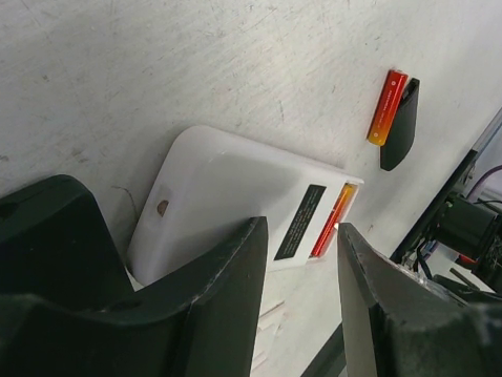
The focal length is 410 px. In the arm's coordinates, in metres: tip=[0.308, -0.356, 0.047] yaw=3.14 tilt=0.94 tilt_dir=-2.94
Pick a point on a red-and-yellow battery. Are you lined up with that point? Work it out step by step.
Red-and-yellow battery: at (394, 86)
Where the gripper would land, going straight down: (265, 208)
Gap right in the image ≈ 0.113 m
Gap up in the image ≈ 0.000 m
Image right, in the arm's axes = (cos(yaw), sin(yaw)) = (cos(3.14), sin(3.14)) = (-1.000, 0.002)
Image up, in the arm's axes = (-sin(yaw), cos(yaw)) = (-0.002, -1.000)
Move = gap right × image right + gap up × image up = 0.113 × (-1.000, 0.002) + 0.000 × (-0.002, -1.000) = (-0.113, 0.000) m
Goal = tip + move = (0.308, -0.356) + (-0.113, 0.000) = (0.195, -0.356) m
Distance to move = √((-0.113)² + 0.000²) = 0.113 m
Lined up (within 0.02 m)? 0.113 ≥ 0.02, so no
